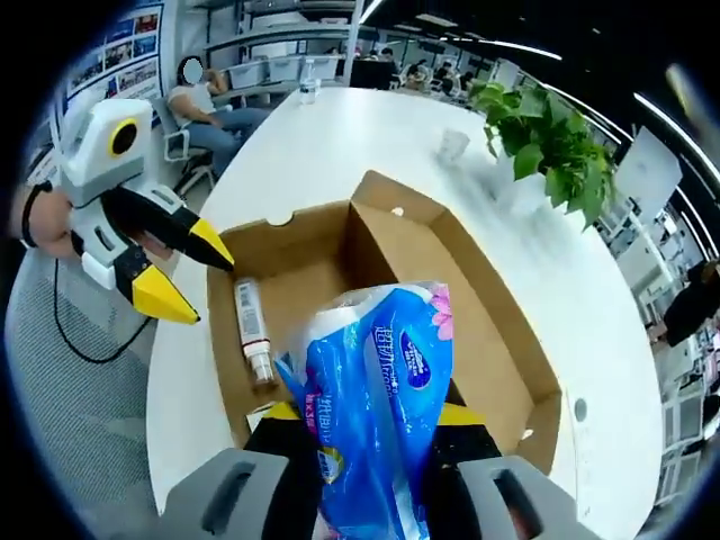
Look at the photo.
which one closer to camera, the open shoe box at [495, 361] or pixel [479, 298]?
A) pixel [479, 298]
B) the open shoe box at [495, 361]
B
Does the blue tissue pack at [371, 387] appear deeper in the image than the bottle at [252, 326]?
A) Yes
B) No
B
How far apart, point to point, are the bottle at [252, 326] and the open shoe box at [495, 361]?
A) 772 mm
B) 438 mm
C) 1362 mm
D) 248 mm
D
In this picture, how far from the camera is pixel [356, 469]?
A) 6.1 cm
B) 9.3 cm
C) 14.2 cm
A
